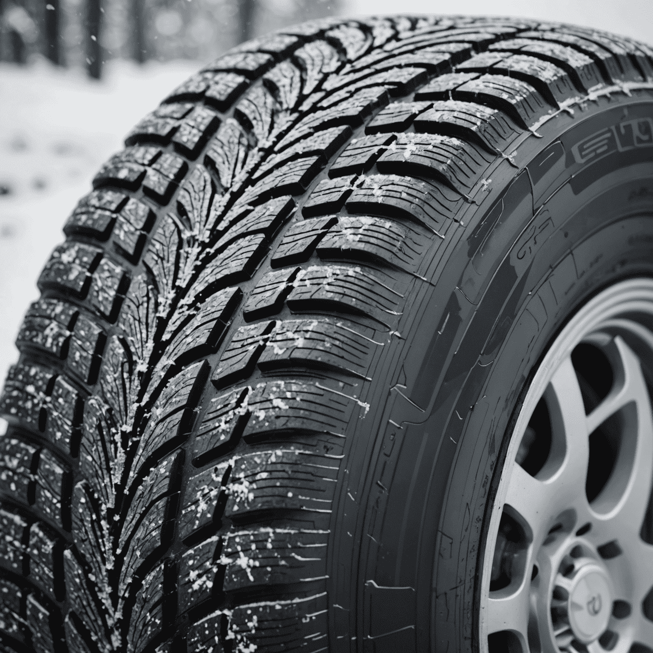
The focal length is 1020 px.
How far are the wheel hub @ (589, 603) and the surface at (544, 515) from each other in millimetres? Digits only. 100
Does the wheel spoke @ (568, 435) sit beyond the 590 millimetres mark from the camera? Return a boolean. true
From where this photo was taken, how far away is the wheel hub in millimetres? Digits only. 804
In terms of depth, which comes first from the camera: the surface at (367, 549) or the surface at (8, 512)? surface at (367, 549)
Distance of the surface at (544, 515) from the lens in millimetres? Digits only. 761
Distance of the surface at (116, 207) from the lens in millimetres? Digits only. 837
